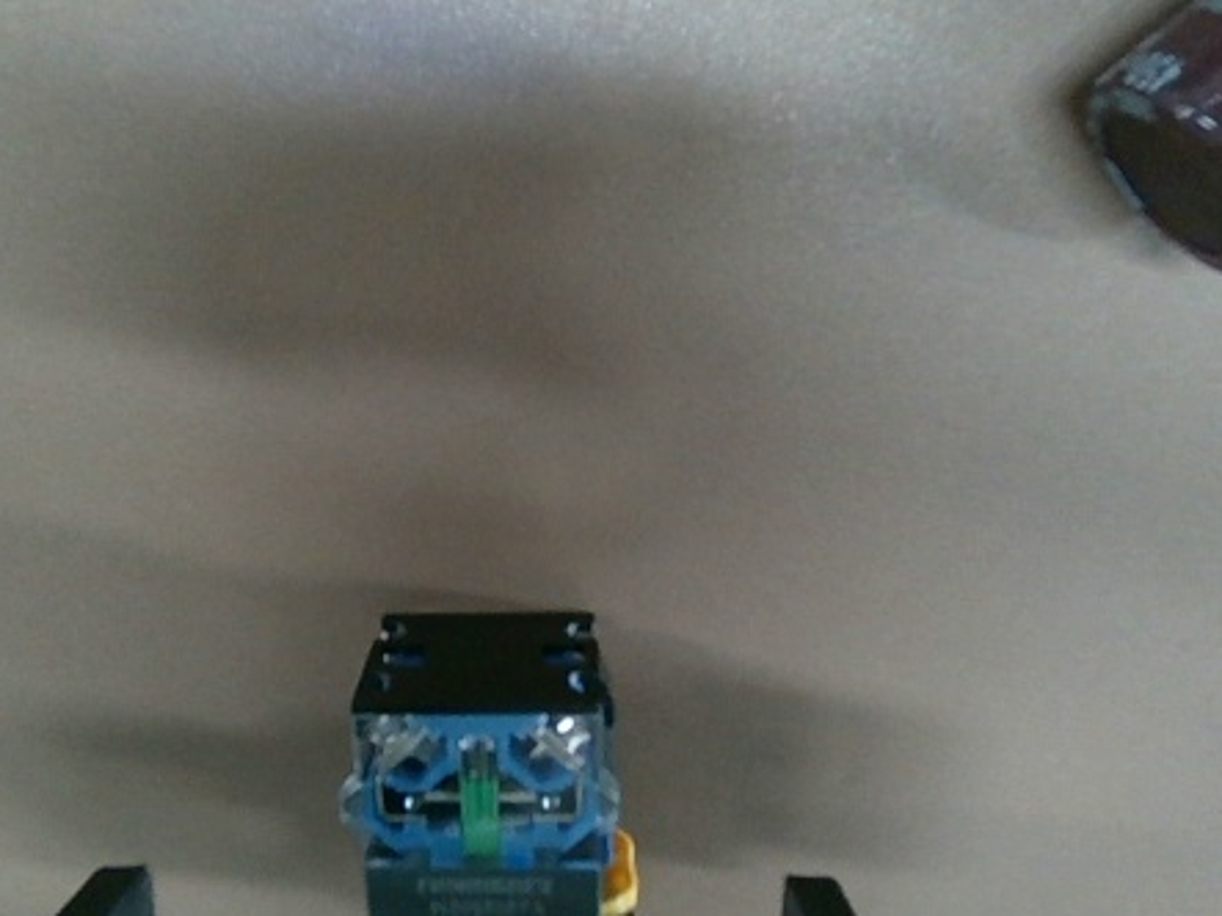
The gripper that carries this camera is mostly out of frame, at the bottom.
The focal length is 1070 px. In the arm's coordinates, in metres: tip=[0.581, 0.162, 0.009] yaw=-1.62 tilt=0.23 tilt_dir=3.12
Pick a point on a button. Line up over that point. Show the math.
Button: at (484, 809)
Where the gripper would land: (477, 897)
Gap right in the picture ≈ 0.002 m
Gap up in the picture ≈ 0.026 m
Picture right, in the arm's axes = (cos(yaw), sin(yaw)) = (cos(-1.62), sin(-1.62)) = (-0.049, -0.999)
Picture up, in the arm's axes = (-sin(yaw), cos(yaw)) = (0.999, -0.049)
Move = gap right * picture right + gap up * picture up = 0.002 * (-0.049, -0.999) + 0.026 * (0.999, -0.049) = (0.026, -0.003) m
New position = tip + move = (0.581, 0.162) + (0.026, -0.003) = (0.607, 0.159) m
Distance to move = sqrt(0.026^2 + (-0.003)^2) = 0.026 m
Lined up to begin with (within 0.02 m)? 0.026 >= 0.02, so no
